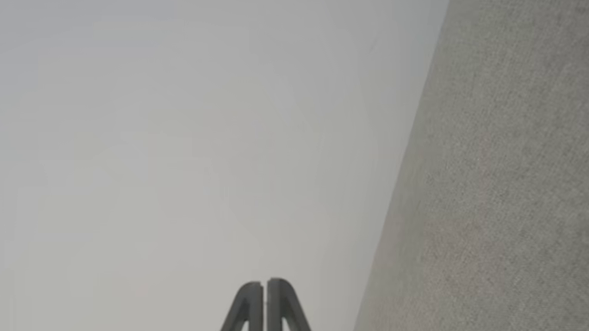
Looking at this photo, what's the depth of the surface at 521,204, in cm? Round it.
22 centimetres.

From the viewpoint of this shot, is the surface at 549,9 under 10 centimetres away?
No.

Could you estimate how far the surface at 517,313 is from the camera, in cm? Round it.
21 centimetres.

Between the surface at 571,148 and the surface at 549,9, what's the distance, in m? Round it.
0.07 metres.

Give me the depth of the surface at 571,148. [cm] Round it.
19 centimetres.

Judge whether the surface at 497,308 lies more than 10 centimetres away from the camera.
Yes.

